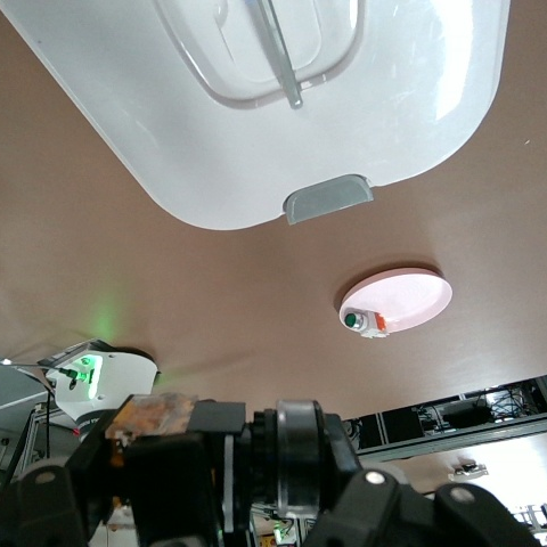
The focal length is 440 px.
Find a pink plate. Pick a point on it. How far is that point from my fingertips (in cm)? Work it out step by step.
Where the fingertips would meet: at (220, 445), depth: about 16.4 cm
Pink plate: at (408, 296), depth: about 72.4 cm
Ahead = object depth - fingertip depth = 72.4 - 16.4 = 56.0 cm
Right of the fingertips: about 27.3 cm
Down from the fingertips: about -3.2 cm
Distance = sqrt(ahead^2 + right^2 + down^2) = sqrt(56.0^2 + 27.3^2 + (-3.2)^2) = 62.4 cm
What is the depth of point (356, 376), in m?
1.016
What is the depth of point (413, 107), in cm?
26.8
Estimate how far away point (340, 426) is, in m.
0.145
